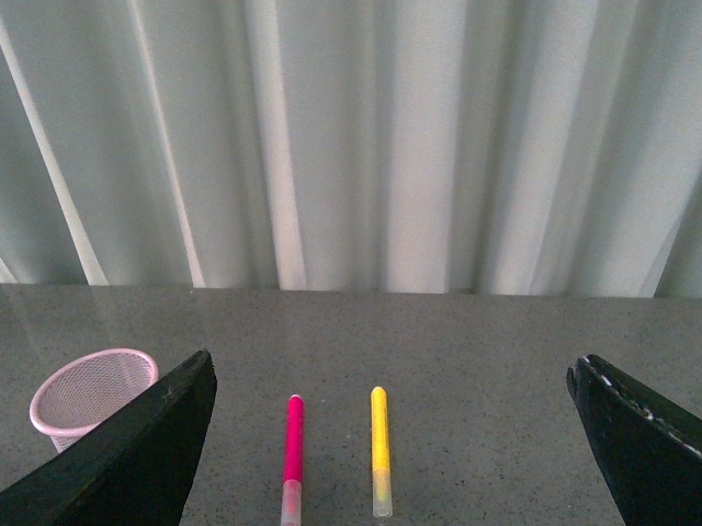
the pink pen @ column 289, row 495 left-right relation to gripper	Left.
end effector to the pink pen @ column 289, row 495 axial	0.14m.
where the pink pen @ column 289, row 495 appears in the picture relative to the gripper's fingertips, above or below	Below.
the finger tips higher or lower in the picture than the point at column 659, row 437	Higher.
